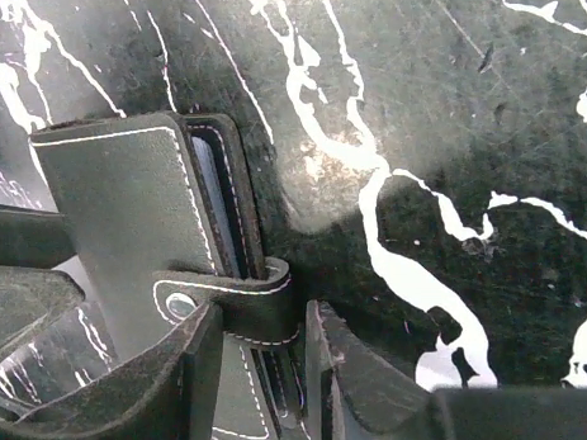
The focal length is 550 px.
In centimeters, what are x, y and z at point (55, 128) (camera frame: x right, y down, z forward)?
(-7.1, -2.7, 16.4)

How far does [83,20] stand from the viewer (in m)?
0.161

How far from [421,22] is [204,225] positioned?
72mm

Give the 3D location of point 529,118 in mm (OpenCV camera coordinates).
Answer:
(42, -18, 99)

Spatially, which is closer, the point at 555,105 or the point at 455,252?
the point at 555,105

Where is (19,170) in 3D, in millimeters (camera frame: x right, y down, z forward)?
(-112, -20, 224)

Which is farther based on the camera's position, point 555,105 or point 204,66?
point 204,66

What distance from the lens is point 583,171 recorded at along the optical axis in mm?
97

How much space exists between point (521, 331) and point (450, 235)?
0.085 ft

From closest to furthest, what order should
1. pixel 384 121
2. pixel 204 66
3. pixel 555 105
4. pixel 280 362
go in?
pixel 555 105 → pixel 384 121 → pixel 204 66 → pixel 280 362

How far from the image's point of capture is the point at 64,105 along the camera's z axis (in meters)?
0.185

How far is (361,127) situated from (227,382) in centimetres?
8.9

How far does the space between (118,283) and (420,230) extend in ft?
0.333

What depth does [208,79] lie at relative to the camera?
14.2cm

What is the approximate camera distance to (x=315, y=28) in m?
0.117

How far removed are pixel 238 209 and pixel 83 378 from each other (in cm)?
18.7

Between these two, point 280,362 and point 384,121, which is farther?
point 280,362

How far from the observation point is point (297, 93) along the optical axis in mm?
127

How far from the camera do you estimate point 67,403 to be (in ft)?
0.258

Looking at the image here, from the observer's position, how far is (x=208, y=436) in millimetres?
124

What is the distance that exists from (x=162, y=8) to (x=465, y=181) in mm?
87

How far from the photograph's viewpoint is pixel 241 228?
0.149m

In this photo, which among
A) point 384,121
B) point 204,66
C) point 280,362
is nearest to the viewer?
point 384,121
